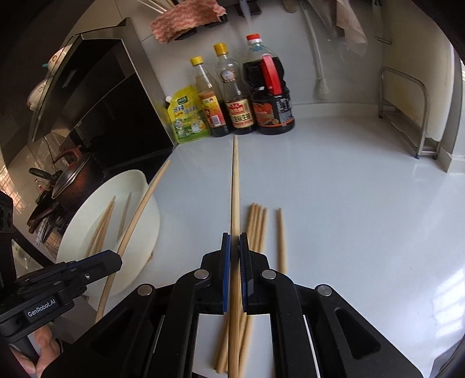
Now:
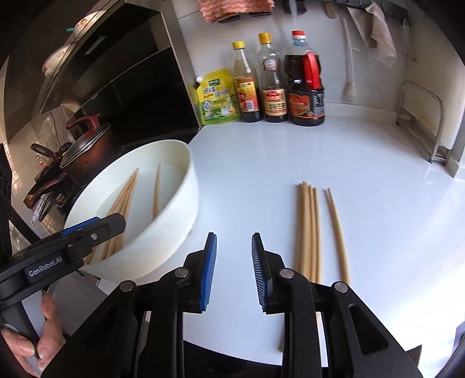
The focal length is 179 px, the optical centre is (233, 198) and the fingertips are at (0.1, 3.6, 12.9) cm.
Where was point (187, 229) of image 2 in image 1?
[147, 253]
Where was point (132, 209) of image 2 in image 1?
[107, 236]
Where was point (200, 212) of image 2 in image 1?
[161, 237]
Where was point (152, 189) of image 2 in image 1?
[120, 218]
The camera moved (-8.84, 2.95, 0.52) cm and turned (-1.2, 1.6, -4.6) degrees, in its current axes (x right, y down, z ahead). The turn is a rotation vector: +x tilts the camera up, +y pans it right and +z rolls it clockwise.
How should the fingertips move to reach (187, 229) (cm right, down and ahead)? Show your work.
Same point in image 1: (147, 253)
Lens distortion: too large to triangulate
Depth by eye: about 23.6 cm
Right of the camera: about -6.3 cm
Down from the camera: about 4.2 cm
From the fingertips = (right, down, depth) - fingertips = (-6.3, 4.2, 23.6) - (0.1, 3.6, 12.9) = (-6.4, 0.6, 10.7) cm
Would closing now pinch that exact spot? no
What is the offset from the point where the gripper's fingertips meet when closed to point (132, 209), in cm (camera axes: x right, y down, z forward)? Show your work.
Same point in image 1: (107, 236)
Lens distortion: too large to triangulate
Depth by eye: about 29.0 cm
Right of the camera: about -18.5 cm
Down from the camera: about 2.0 cm
From the fingertips = (right, down, depth) - fingertips = (-18.5, 2.0, 29.0) - (0.1, 3.6, 12.9) = (-18.6, -1.6, 16.1) cm
Would closing now pinch that exact spot? no
